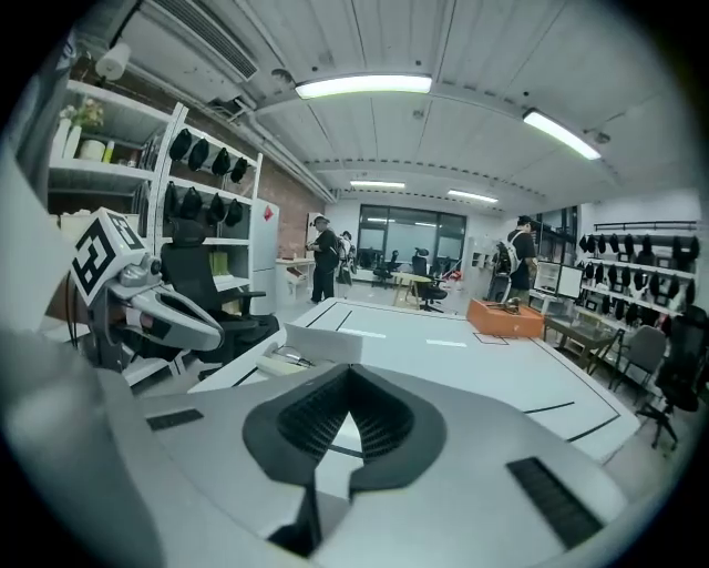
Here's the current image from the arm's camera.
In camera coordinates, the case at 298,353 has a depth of 0.3 m.
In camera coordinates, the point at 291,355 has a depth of 0.3 m.
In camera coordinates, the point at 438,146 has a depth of 2.2 m.
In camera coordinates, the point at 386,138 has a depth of 2.2 m.
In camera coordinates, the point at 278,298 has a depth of 2.6 m.
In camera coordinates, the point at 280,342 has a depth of 0.3 m.
